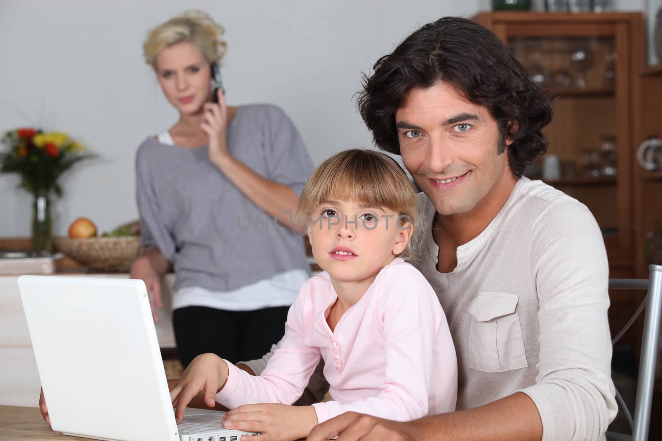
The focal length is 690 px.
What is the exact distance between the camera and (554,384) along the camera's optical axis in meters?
0.95

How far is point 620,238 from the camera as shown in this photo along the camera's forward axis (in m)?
3.49

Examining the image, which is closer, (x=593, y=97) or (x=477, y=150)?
(x=477, y=150)

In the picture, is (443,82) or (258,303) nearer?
(443,82)

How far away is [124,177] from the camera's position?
3.46m

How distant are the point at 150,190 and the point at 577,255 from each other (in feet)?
5.36

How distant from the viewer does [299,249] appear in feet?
7.45

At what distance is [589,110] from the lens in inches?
140

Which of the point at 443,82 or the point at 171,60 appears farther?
the point at 171,60

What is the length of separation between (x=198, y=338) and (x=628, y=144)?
2.47 m

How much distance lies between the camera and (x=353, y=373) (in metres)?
1.13

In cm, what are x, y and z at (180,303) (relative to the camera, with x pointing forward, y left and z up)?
(221, 48, -27)

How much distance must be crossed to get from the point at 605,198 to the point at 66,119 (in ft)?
9.00

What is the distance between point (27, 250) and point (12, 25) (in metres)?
1.39

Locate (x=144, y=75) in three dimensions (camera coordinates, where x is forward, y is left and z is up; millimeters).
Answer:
(3473, 936, 732)

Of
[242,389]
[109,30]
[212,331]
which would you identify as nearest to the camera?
[242,389]

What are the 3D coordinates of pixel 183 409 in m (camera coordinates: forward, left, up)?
(0.98, 0.21, -0.27)

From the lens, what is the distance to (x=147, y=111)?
11.4ft

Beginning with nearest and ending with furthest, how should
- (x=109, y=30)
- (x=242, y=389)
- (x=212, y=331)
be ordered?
(x=242, y=389) → (x=212, y=331) → (x=109, y=30)

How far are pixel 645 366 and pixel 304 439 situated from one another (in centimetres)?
62

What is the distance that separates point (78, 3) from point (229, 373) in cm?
290

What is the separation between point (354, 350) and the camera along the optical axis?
1.11 metres

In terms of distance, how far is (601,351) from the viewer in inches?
39.0
